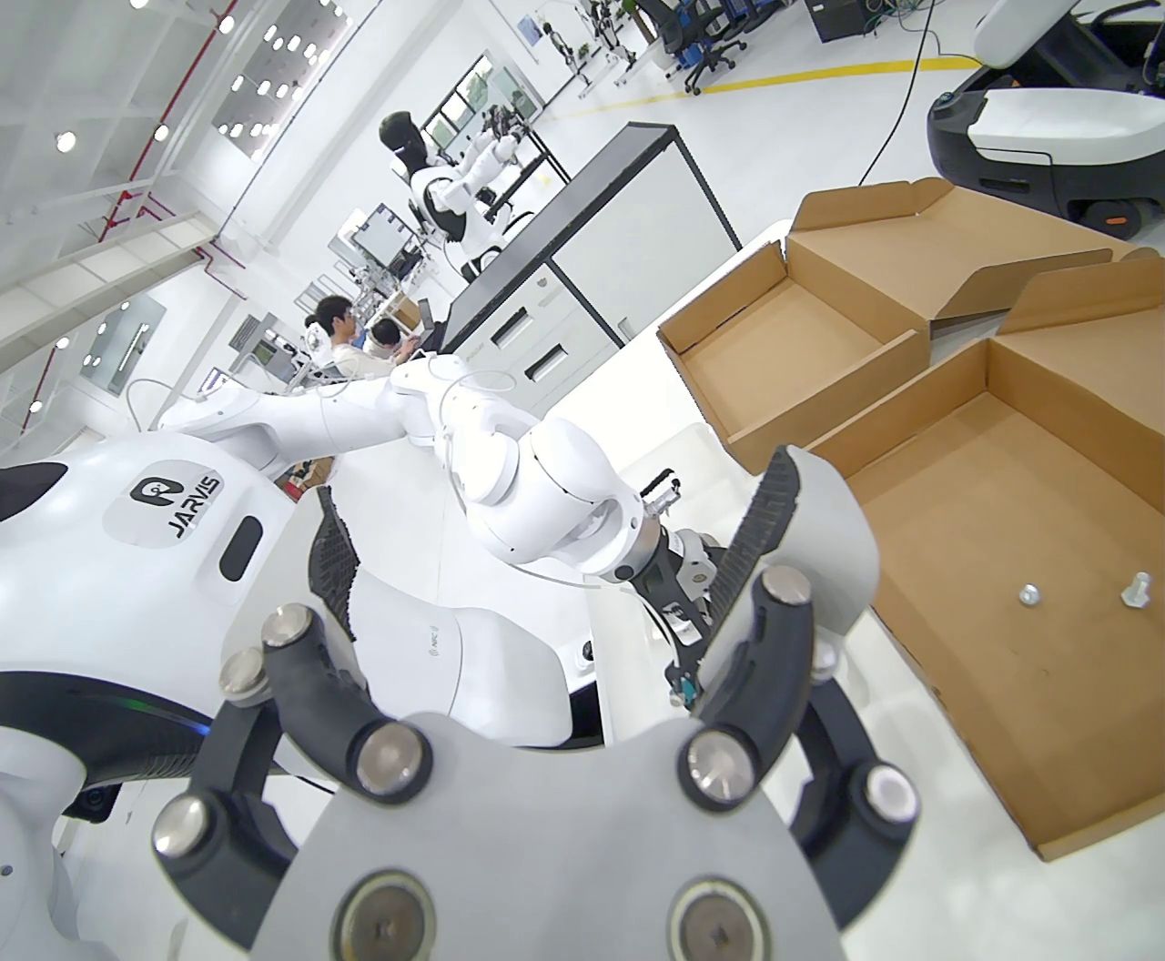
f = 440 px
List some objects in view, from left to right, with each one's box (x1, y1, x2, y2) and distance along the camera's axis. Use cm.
- silver metal bolt: [261, 603, 311, 648], 7.8 cm
- silver metal bolt: [337, 872, 436, 961], 4.2 cm
- white humanoid robot: [379, 111, 518, 280], 165.0 cm
- gray cabinet: [444, 123, 740, 415], 92.9 cm
- open brown cardboard box: [659, 178, 1157, 473], 59.9 cm
- silver metal bolt: [685, 729, 756, 804], 5.5 cm
- silver metal bolt: [761, 565, 812, 606], 7.4 cm
- black box: [805, 0, 876, 42], 258.2 cm

